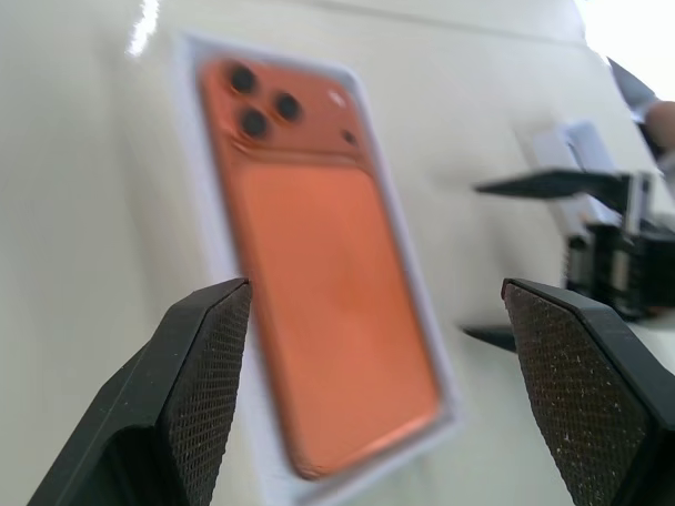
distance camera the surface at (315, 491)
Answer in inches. 6.0 in
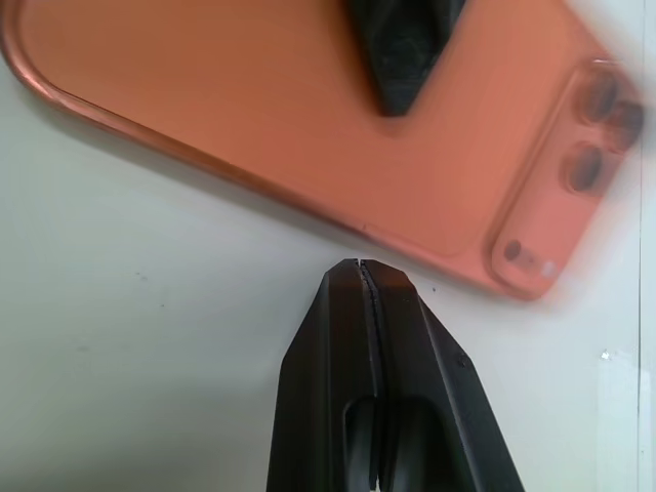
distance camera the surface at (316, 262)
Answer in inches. 3.8 in
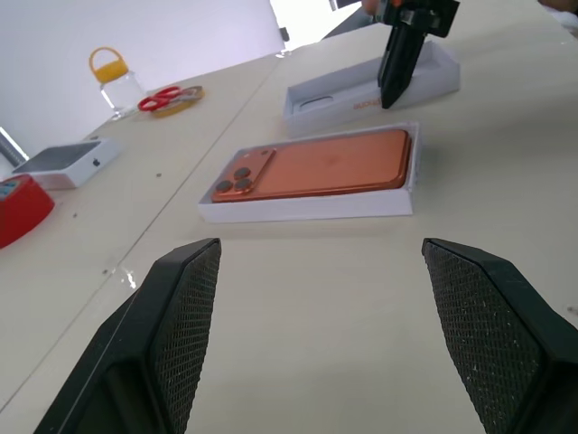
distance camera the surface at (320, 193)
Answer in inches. 9.9 in
